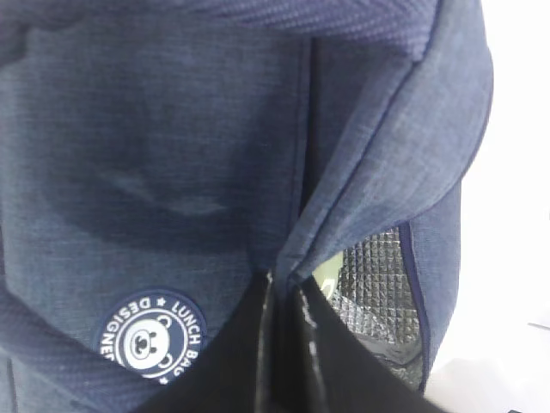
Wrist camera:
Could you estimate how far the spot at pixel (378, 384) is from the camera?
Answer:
0.068 m.
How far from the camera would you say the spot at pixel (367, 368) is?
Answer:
0.073 m.
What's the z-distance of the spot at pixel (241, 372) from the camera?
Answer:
0.071 m.
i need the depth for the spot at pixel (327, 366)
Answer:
0.073 m.
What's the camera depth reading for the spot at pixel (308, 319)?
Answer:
0.090 m.
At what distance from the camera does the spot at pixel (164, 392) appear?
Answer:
0.064 m.
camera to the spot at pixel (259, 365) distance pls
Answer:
0.074 m.
